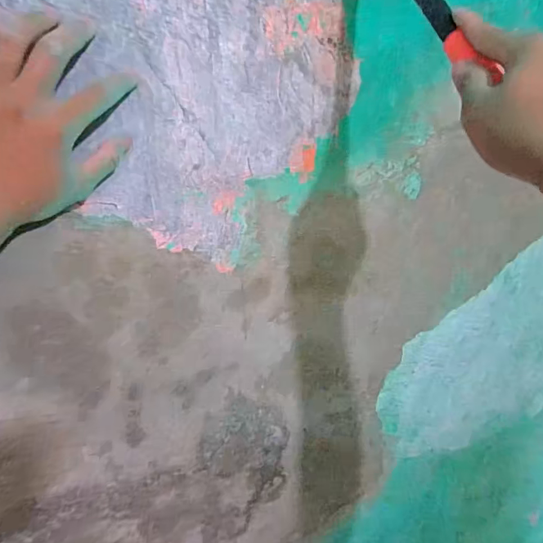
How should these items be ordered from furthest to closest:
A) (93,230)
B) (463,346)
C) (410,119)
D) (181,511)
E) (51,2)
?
1. (463,346)
2. (181,511)
3. (410,119)
4. (93,230)
5. (51,2)

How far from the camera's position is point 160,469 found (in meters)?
0.516

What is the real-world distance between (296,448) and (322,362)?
13.1 cm

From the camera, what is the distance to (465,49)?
0.284 metres

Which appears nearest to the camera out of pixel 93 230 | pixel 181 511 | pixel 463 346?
pixel 93 230

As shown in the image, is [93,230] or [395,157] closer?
[93,230]

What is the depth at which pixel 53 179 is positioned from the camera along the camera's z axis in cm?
32.8

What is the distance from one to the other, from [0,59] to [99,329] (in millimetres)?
239

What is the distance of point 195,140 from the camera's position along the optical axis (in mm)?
400

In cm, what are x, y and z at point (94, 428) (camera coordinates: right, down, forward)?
(-17.8, 15.7, 46.4)

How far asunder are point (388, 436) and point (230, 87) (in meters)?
0.597

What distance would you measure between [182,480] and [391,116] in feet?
1.648

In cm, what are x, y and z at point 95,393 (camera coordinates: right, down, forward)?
(-17.2, 11.8, 44.9)

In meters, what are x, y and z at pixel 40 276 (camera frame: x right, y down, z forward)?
(-0.199, 0.002, 0.387)

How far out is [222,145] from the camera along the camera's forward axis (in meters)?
0.413

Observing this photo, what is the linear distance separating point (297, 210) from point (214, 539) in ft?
1.482

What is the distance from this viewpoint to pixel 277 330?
52.7 centimetres

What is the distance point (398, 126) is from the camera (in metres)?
0.498

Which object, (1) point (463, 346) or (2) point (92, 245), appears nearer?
(2) point (92, 245)

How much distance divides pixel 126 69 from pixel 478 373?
770 millimetres

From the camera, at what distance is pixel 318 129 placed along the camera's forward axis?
45.1 cm

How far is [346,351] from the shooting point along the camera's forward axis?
59.2 cm

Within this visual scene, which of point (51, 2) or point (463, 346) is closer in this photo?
point (51, 2)
